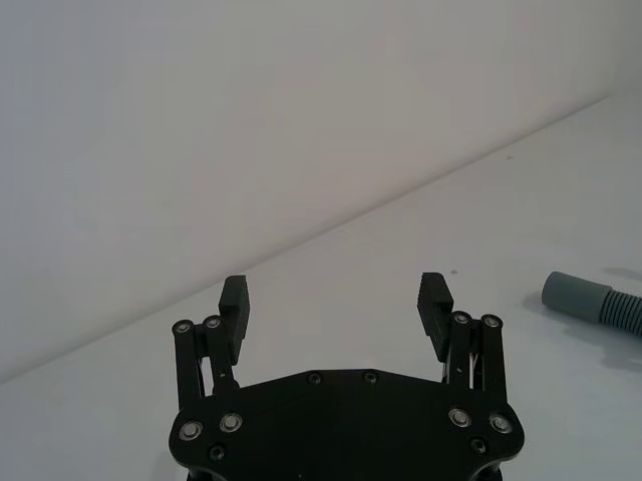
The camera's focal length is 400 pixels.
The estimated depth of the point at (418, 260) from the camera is 38 centimetres.
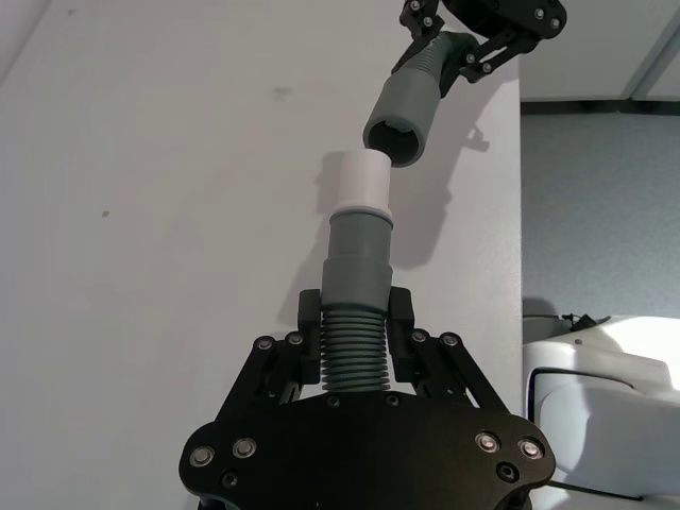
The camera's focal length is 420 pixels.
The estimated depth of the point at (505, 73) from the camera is 34 centimetres.
